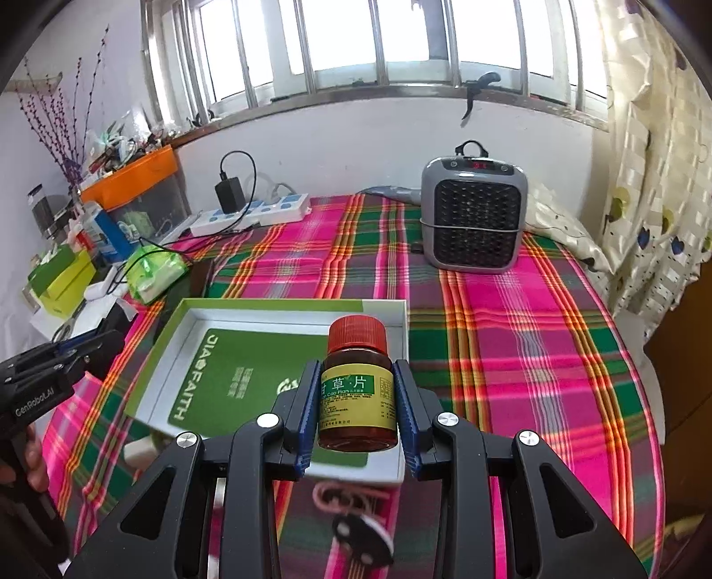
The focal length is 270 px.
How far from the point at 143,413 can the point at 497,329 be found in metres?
0.355

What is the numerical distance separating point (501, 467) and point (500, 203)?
0.251 meters

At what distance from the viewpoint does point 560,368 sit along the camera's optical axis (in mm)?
195

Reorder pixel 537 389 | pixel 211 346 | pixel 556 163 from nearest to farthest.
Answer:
pixel 537 389
pixel 211 346
pixel 556 163

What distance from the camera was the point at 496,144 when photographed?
41.4cm

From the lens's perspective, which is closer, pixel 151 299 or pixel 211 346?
pixel 211 346

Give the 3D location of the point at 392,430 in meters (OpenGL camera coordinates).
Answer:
(0.014, -0.048, -0.091)

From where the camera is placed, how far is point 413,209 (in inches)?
17.80

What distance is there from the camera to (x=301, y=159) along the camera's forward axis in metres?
0.516

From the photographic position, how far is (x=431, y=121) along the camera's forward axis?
0.418m

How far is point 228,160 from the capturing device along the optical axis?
53.2 centimetres

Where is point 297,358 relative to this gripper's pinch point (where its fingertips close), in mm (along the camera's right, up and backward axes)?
(-52, -17, -112)

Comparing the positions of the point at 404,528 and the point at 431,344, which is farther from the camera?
the point at 431,344

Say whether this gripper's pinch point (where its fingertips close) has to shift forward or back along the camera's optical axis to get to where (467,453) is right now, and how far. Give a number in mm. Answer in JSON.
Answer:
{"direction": "back", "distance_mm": 68}

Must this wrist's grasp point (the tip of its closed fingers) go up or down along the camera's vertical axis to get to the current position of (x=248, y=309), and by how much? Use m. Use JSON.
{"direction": "up", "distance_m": 0.025}

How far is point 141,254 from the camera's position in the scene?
0.359 meters

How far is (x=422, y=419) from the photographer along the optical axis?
0.251 feet

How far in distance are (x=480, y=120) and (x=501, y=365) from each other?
0.444 m

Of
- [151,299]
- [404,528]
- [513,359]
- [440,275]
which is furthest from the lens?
[151,299]

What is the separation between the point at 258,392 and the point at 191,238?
1.442 feet

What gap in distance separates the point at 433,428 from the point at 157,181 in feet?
2.295

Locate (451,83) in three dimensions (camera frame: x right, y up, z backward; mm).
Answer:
(180, 401, -369)

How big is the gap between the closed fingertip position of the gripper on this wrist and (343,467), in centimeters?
9.2

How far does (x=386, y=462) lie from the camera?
167mm

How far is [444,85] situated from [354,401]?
536 mm

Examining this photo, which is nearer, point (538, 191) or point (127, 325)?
point (127, 325)

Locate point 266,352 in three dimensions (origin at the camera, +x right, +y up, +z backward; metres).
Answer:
(-0.083, -0.052, -0.248)
